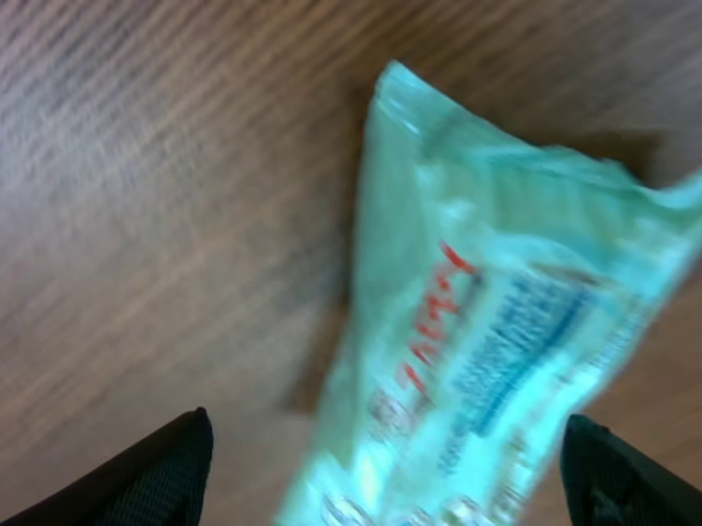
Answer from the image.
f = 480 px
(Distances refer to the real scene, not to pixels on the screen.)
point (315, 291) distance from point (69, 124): 6.4 centimeters
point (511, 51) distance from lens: 9.5 centimeters
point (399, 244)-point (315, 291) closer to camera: point (399, 244)
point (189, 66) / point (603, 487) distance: 10.7 centimeters
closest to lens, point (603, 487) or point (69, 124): point (603, 487)
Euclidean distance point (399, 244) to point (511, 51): 4.6 centimeters
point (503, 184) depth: 9.4 centimeters
